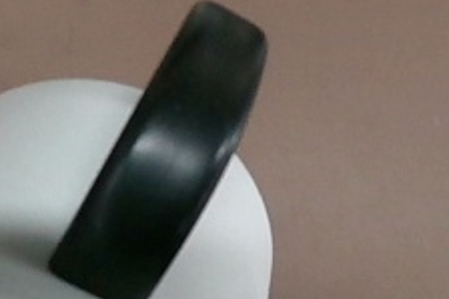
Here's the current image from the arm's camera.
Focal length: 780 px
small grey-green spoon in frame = N
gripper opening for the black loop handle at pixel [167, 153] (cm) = 1.4
